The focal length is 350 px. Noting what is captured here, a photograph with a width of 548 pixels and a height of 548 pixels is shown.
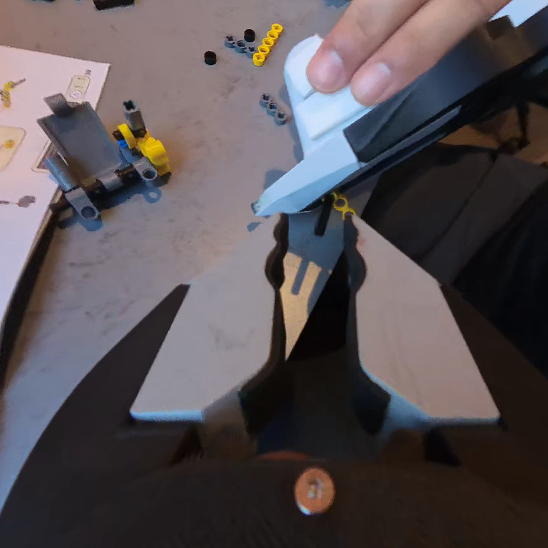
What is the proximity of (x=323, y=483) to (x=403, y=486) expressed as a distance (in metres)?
0.012

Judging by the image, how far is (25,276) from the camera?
0.568ft

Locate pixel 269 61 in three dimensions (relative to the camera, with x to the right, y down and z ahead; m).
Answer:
(-0.001, -0.143, 0.223)

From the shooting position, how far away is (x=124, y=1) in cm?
22.4

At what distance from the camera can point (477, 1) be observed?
96 millimetres

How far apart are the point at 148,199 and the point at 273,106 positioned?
0.311 ft

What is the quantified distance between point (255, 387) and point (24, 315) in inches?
5.58

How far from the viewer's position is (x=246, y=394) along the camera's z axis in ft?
0.232

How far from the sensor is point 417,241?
313mm

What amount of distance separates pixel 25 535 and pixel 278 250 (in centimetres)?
7.8

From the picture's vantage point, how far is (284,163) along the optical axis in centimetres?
20.1

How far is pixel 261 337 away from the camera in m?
0.081

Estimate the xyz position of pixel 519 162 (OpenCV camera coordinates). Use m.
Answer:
(0.249, -0.114, 0.311)

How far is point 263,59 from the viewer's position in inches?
8.59

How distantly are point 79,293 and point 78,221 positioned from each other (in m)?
0.037

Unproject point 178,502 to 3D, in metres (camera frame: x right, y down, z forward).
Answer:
(-0.013, 0.032, 0.053)

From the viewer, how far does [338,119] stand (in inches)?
5.24
